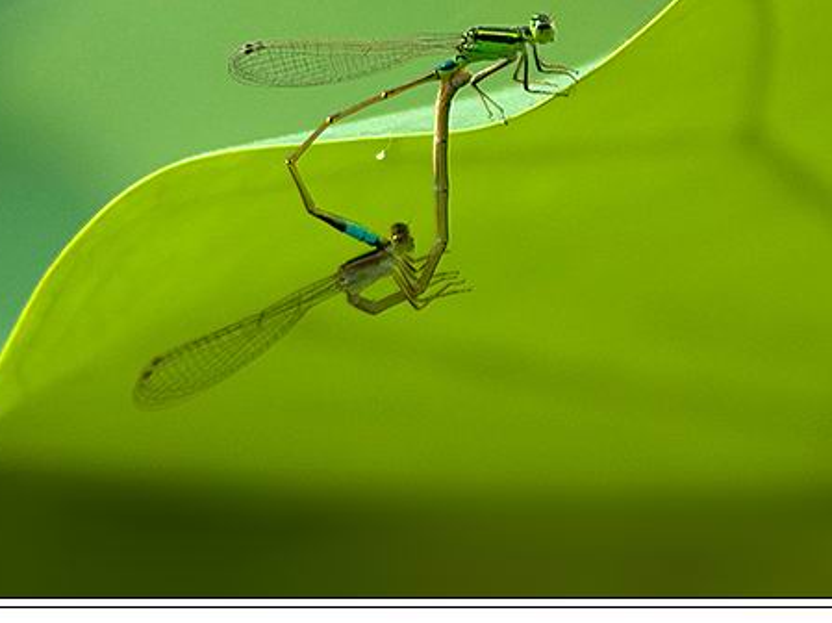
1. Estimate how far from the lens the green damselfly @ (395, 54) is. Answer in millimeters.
166 mm
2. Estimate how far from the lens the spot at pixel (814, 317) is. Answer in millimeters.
127 mm
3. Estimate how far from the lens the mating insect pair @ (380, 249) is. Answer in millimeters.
137 mm
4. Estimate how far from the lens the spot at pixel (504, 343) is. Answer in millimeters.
129 mm
